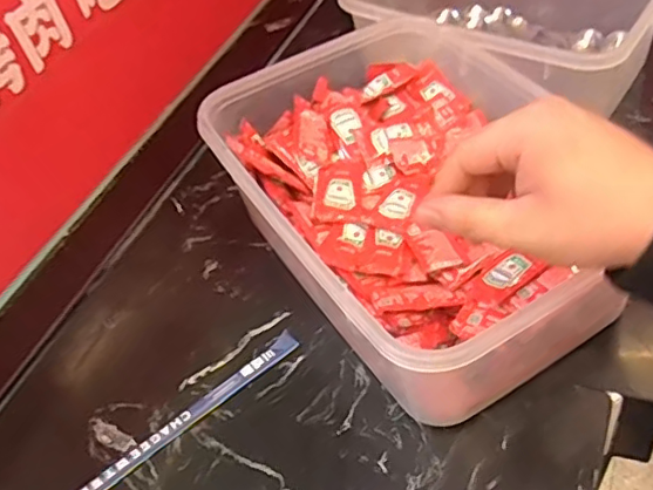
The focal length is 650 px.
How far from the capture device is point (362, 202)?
54.3 centimetres

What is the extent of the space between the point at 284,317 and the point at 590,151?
0.304 metres

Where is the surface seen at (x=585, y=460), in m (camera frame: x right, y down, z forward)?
(0.180, 0.150, 0.423)

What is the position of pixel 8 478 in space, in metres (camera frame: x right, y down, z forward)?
(-0.342, 0.258, 0.730)

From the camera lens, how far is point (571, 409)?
1.471ft

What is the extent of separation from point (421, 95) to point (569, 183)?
32.6 centimetres

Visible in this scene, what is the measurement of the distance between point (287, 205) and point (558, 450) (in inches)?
11.20

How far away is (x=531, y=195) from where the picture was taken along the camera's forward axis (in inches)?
12.97

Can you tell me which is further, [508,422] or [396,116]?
[396,116]

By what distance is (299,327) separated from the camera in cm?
54.1

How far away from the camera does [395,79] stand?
63.0 cm

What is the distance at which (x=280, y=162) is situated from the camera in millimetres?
572

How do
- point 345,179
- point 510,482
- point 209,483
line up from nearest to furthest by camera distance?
1. point 510,482
2. point 209,483
3. point 345,179

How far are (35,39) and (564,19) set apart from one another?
0.566m

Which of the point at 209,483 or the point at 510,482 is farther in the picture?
the point at 209,483

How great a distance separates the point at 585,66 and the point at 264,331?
369 millimetres

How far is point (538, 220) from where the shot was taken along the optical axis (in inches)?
12.91

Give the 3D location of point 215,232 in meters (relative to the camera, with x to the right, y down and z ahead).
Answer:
(-0.101, -0.008, 0.636)

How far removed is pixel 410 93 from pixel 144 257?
0.949 feet

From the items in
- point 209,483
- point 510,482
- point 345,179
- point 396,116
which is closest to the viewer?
point 510,482

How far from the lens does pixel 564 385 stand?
464 mm

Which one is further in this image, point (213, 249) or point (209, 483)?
point (213, 249)

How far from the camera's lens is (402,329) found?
44.5 centimetres
